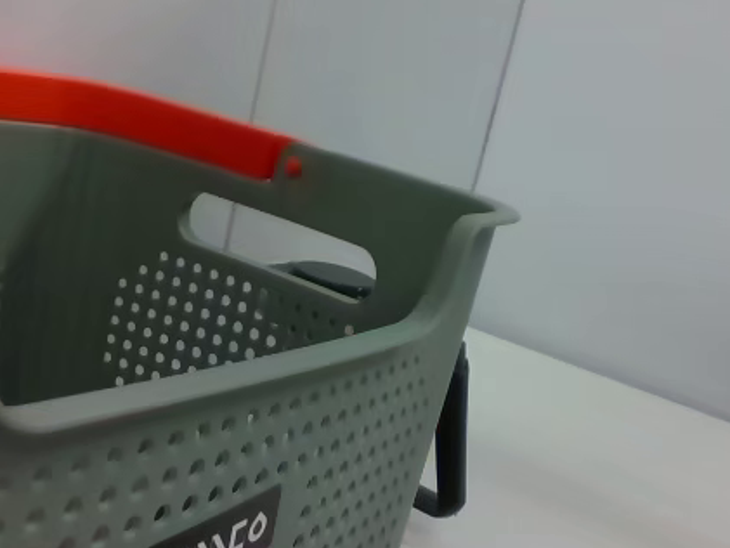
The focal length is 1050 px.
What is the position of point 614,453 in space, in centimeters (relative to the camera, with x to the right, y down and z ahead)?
(17.8, 12.8, 76.6)

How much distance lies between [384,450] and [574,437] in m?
0.44

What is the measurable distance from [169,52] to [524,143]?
0.47 metres

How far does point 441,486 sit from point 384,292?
12.7 centimetres

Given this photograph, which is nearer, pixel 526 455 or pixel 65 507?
pixel 65 507

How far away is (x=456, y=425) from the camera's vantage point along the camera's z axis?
530 mm

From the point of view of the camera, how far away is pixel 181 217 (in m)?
0.52

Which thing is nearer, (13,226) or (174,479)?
(174,479)

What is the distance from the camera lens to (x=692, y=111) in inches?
35.82

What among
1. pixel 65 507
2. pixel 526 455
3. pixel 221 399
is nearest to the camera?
pixel 65 507

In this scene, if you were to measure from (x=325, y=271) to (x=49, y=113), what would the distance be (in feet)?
0.53

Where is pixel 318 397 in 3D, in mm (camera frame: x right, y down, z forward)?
(-14, 37, 313)

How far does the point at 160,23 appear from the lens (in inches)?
23.07

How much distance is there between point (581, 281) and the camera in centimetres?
97.1

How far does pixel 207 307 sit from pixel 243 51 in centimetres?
21.2

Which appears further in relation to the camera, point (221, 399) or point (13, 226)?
point (13, 226)

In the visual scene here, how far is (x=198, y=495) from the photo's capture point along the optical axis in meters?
0.27

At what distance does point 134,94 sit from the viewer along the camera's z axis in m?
0.52

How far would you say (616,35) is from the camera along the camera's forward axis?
93.5 centimetres

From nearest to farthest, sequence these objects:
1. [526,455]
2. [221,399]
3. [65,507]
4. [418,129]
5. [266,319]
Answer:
1. [65,507]
2. [221,399]
3. [266,319]
4. [526,455]
5. [418,129]

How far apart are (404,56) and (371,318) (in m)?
0.40

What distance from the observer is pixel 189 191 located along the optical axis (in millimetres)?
512

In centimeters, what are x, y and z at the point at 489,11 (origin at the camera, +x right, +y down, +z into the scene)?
(10.8, -22.9, 92.5)
